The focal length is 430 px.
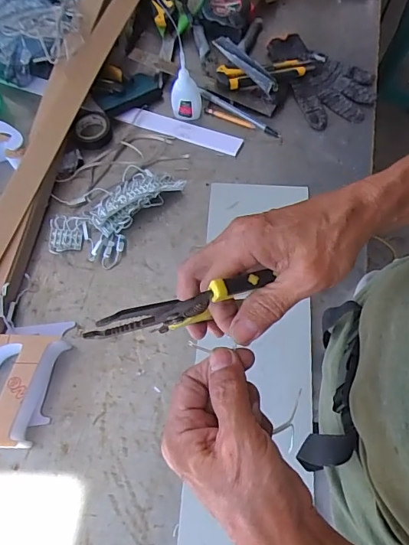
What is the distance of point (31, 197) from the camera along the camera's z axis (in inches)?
23.32

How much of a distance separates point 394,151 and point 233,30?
0.998 m

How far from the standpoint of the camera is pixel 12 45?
66.2 cm

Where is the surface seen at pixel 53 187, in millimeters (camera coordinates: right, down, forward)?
(-218, -123, 620)

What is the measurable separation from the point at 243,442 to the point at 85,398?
32.1 cm

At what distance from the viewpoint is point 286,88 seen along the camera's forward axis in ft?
2.209

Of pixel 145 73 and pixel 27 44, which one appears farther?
pixel 145 73

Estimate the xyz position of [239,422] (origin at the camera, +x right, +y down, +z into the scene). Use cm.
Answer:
(2.0, 8.5, 24.1)

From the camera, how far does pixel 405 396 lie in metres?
0.273

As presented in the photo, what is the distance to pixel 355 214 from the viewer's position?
0.267 meters

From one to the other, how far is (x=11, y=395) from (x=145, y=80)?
51.6 centimetres

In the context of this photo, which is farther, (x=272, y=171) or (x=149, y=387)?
(x=272, y=171)

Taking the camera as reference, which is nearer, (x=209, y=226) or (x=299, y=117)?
(x=209, y=226)

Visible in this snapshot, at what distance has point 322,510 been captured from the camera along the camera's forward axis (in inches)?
17.58

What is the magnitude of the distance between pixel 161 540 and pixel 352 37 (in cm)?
79.3

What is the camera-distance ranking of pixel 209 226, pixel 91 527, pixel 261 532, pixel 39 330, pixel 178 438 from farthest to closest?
pixel 209 226
pixel 39 330
pixel 91 527
pixel 178 438
pixel 261 532

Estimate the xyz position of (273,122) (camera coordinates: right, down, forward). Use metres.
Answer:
(0.105, -0.230, 0.656)

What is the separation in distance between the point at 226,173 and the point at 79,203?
217mm

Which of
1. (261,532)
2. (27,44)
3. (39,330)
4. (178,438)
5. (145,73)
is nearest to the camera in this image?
(261,532)

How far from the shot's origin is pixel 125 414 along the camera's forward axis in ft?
1.624

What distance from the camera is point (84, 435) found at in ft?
1.595

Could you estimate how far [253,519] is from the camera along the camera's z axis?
0.751 feet

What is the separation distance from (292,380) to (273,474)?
1.329 ft
